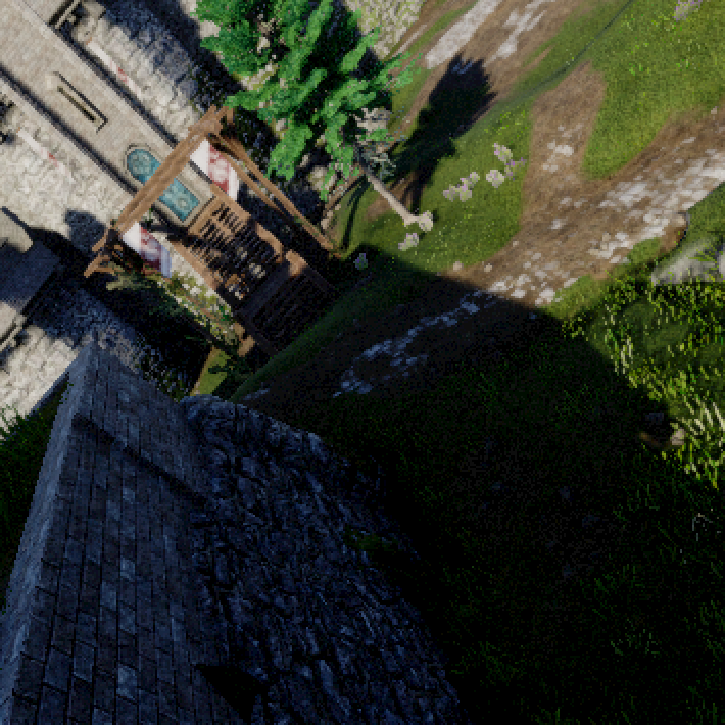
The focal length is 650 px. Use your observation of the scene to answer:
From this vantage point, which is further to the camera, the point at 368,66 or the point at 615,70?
the point at 368,66

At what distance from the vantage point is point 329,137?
21736mm

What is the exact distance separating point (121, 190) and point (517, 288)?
22206mm

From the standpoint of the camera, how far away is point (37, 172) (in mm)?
31674

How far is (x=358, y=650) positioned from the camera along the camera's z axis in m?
7.47

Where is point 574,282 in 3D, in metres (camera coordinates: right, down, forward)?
(5.11, -1.79, 16.35)

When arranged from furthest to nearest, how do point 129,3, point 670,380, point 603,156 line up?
point 129,3 > point 603,156 > point 670,380

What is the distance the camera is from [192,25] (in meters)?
35.0

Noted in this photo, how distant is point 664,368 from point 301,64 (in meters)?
15.2

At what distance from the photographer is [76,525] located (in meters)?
5.93

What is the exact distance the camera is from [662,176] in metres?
17.1

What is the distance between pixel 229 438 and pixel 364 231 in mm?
17157

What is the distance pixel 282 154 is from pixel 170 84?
12.5 m

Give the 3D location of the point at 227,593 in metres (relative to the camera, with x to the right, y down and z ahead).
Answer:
(-1.50, 2.58, 6.93)

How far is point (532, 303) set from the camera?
16.8 meters

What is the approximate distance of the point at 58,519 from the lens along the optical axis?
5.78 metres

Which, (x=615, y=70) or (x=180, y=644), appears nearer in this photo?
(x=180, y=644)

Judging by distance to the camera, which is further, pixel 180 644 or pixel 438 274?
pixel 438 274

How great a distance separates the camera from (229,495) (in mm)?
9358

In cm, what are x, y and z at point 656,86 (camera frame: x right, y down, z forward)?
(800, -730, 1935)

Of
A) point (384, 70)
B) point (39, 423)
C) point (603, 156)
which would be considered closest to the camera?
point (39, 423)

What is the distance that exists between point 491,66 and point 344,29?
11.1 meters

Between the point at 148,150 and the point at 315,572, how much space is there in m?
28.7
